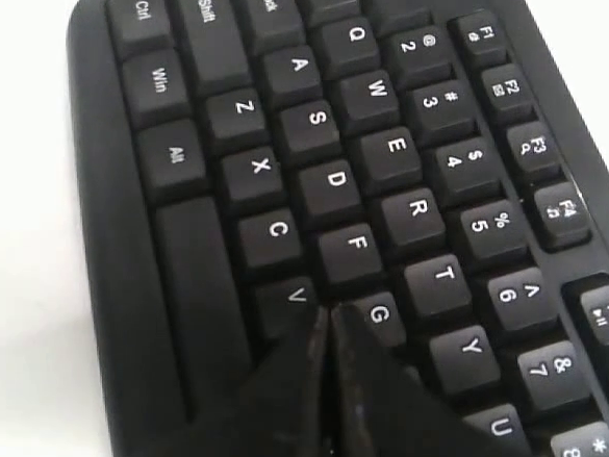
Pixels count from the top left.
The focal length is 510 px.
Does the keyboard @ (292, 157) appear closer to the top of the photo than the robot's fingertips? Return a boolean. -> True.
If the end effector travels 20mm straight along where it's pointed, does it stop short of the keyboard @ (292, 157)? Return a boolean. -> True
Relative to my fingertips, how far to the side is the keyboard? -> 9mm to the left.
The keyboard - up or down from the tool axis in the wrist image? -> Up.
